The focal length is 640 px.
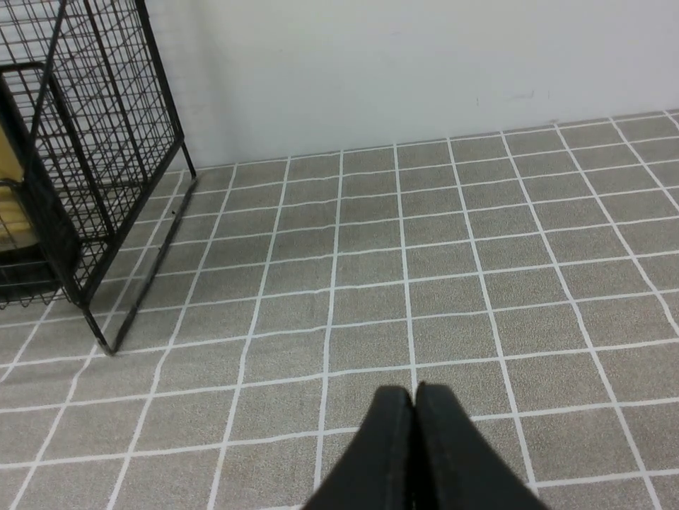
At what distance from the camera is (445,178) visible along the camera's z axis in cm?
52.4

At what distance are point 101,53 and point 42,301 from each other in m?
0.18

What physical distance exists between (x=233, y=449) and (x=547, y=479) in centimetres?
15.3

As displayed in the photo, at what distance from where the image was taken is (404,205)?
1.633ft

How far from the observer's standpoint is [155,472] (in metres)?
0.32

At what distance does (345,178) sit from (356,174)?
0.01 metres

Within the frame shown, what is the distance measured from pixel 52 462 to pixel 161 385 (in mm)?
64

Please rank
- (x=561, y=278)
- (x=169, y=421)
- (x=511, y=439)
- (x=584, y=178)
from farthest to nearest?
(x=584, y=178), (x=561, y=278), (x=169, y=421), (x=511, y=439)

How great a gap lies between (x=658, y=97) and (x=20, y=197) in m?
0.50

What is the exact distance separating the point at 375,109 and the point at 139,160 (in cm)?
20.2

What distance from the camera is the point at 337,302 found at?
1.353 ft

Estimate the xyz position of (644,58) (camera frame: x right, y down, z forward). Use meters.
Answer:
(0.260, -0.167, 0.533)

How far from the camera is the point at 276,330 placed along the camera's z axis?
15.65 inches

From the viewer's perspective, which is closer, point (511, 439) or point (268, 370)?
point (511, 439)

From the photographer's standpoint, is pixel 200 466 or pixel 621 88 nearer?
pixel 200 466

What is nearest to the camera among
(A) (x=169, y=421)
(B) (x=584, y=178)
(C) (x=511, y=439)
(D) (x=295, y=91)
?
(C) (x=511, y=439)

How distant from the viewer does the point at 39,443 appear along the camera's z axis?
0.35 m

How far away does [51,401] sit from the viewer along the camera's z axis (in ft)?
1.23

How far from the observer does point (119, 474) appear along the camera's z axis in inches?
12.74

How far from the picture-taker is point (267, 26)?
529mm

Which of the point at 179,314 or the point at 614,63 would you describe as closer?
the point at 179,314

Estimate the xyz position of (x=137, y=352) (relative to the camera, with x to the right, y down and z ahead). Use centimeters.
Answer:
(-12.1, 5.9, 39.9)

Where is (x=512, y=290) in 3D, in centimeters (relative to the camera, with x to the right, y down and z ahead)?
(10.9, 2.3, 39.7)
